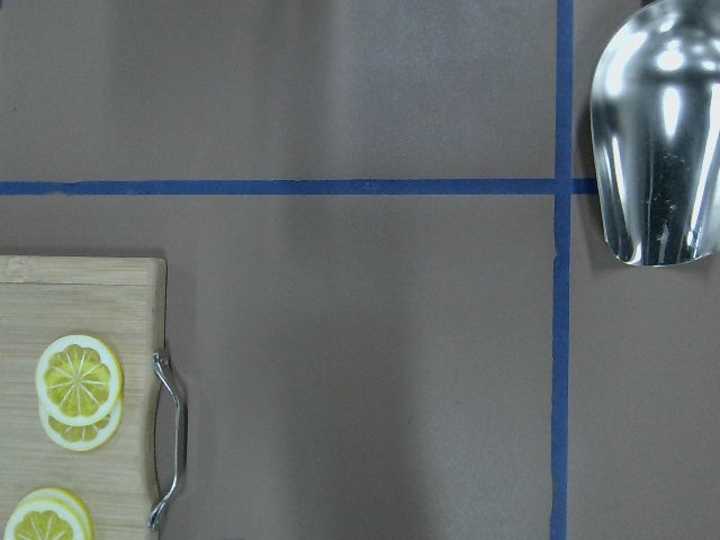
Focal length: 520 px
- Euclidean pixel [458, 117]–pixel [207, 511] (m): 0.311
- Euclidean pixel [402, 261]–pixel [379, 273] (m): 0.017
- pixel [651, 267]–pixel [10, 306] distance (m): 0.422
- pixel [446, 284] distance from viewpoint (m): 0.337
